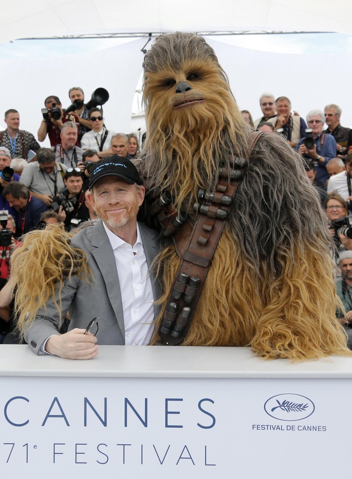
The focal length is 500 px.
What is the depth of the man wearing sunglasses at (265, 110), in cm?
498.4
